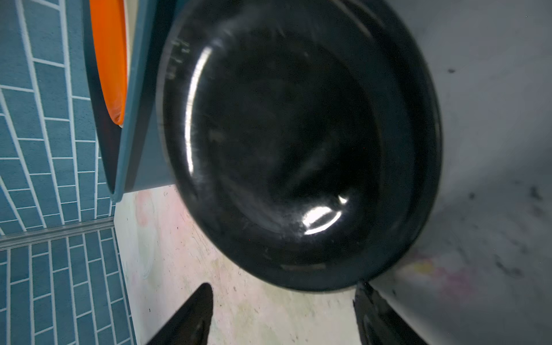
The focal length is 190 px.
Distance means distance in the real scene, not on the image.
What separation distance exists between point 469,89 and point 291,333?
16.3 centimetres

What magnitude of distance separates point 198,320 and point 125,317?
88.2cm

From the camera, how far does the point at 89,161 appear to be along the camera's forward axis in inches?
20.74

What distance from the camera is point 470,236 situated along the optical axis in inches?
2.85

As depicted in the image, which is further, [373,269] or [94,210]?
[94,210]

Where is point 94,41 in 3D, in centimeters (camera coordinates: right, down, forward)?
(-22.5, -15.8, 23.6)

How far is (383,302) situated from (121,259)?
35.09 inches

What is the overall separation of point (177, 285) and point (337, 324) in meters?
0.28

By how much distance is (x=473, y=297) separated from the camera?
0.07 meters

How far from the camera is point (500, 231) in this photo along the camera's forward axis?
6.7 cm

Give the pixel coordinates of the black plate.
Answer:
[298, 149]

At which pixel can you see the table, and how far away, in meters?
(239, 313), 0.187 meters

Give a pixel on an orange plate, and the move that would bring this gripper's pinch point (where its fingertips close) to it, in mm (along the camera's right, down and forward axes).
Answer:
(108, 59), offset (-195, -179, 127)

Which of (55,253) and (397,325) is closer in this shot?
(397,325)

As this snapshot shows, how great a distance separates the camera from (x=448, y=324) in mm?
79

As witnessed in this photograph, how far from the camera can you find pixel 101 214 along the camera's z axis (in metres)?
0.74

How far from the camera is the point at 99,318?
25.23 inches

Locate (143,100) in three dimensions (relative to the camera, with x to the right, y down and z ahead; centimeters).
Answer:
(-7.9, -4.3, 11.2)

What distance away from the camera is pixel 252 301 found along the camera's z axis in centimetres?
17.0

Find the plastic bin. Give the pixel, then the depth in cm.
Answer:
(131, 119), 11.8 cm
